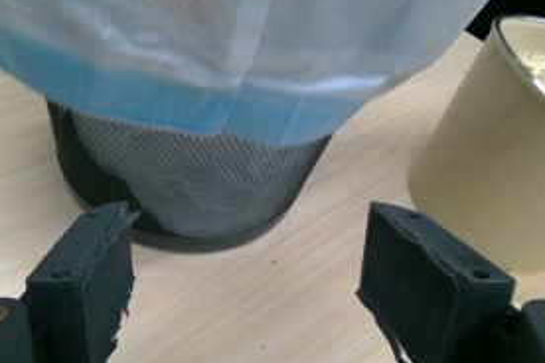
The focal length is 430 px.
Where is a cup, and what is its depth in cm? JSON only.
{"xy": [520, 176], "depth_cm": 27.8}
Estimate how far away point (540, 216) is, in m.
0.285
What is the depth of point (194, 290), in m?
0.274
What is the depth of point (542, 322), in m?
0.063
